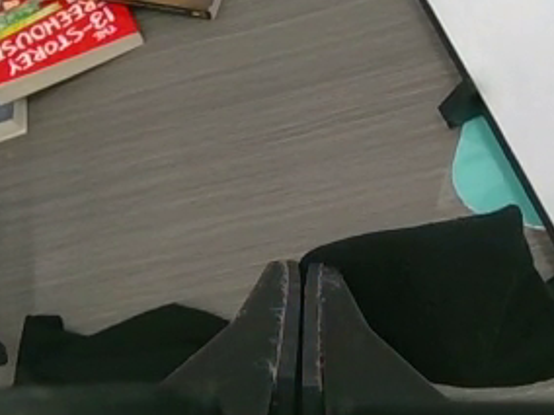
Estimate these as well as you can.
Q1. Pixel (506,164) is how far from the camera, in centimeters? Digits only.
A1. 51.1

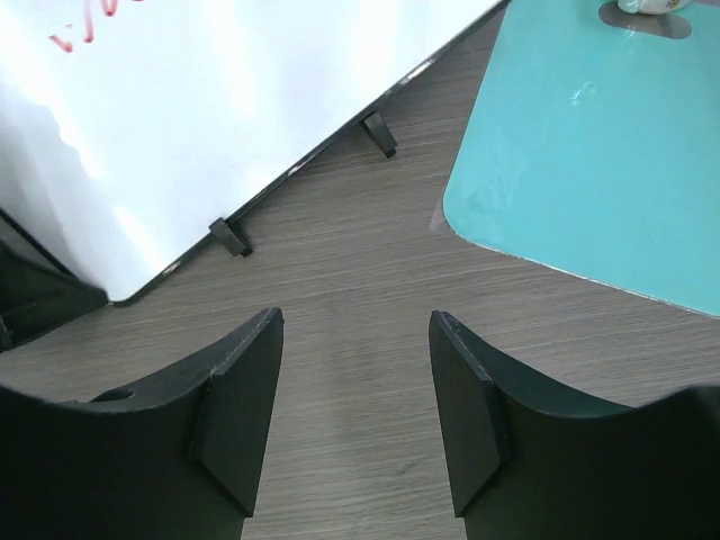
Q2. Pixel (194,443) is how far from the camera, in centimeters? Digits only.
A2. 7.5

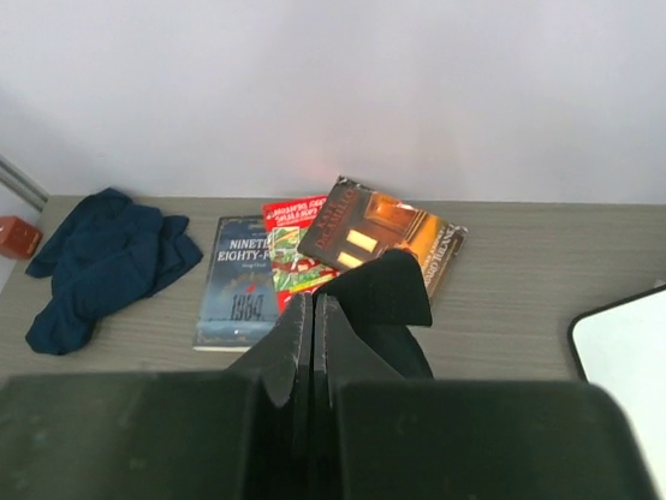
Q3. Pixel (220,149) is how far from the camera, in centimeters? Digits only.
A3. 66.7

